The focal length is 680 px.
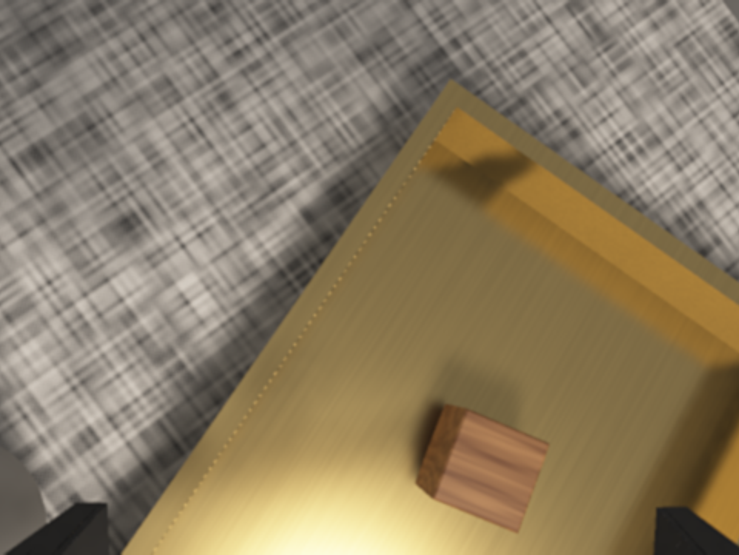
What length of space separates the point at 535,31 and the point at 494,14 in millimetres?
18

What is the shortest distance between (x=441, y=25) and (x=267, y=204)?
9.9 cm

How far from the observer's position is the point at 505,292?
0.25m

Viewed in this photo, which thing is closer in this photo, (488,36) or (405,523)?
(405,523)

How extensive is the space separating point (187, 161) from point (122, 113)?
2.8 centimetres

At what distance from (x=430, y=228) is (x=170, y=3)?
0.13 metres

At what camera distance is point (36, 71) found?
245 mm

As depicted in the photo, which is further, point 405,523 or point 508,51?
point 508,51

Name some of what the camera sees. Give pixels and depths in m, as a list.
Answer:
- block (482, 467): 0.214 m
- tray (510, 341): 0.251 m

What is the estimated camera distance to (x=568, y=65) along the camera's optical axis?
0.27m

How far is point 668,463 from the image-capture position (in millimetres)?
252

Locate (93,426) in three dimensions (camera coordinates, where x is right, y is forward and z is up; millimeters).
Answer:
(-93, 232, -50)

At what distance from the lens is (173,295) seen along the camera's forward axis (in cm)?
24.1

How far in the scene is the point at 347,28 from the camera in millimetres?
262

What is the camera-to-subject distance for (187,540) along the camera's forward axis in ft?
0.75

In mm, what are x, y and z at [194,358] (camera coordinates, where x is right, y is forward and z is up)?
(-61, 239, -28)

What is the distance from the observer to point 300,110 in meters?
0.26
